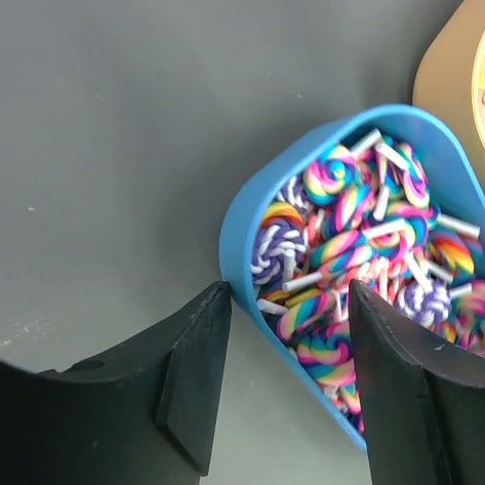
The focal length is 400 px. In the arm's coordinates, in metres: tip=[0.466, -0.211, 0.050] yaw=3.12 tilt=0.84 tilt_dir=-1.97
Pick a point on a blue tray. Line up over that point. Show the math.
Blue tray: at (455, 188)
Where the gripper would land: (288, 291)
Offset right in the image ≈ 0.068 m
Offset up in the image ≈ 0.038 m
Image right, in the arm's axes = (cos(yaw), sin(yaw)) = (cos(3.12), sin(3.12)) = (-1.000, 0.022)
Image up, in the arm's axes = (-sin(yaw), cos(yaw)) = (-0.022, -1.000)
Move = offset right × image right + offset up × image up = 0.068 × (-1.000, 0.022) + 0.038 × (-0.022, -1.000) = (-0.069, -0.037) m
Goal = tip + move = (0.466, -0.211) + (-0.069, -0.037) = (0.397, -0.248) m
Length of the move = √((-0.069)² + (-0.037)²) = 0.078 m
Lined up before the move (within 0.02 m)? 0.078 ≥ 0.02, so no
